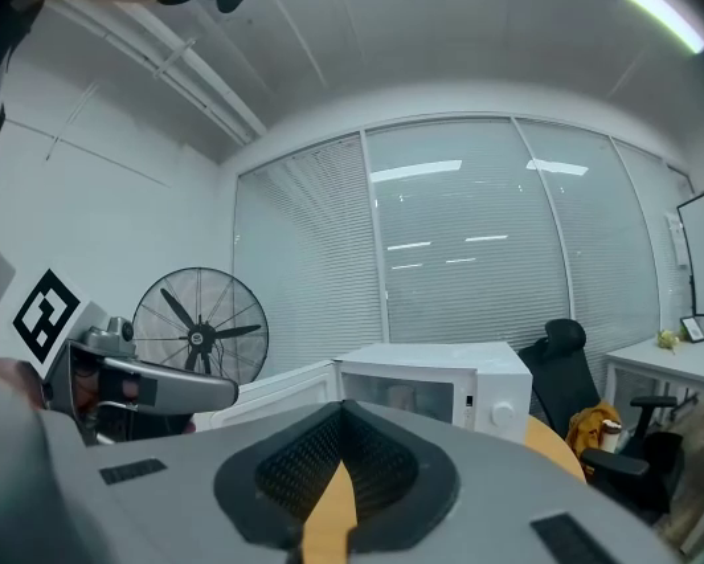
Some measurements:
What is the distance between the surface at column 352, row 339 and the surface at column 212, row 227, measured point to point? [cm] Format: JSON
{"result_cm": 144.8}
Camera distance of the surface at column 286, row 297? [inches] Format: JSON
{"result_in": 48.0}
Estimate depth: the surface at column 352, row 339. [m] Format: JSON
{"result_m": 1.070}
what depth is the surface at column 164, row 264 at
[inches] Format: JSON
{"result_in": 40.7}
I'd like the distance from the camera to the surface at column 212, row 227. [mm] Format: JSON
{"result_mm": 1434}
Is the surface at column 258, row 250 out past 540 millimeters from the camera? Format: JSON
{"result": true}
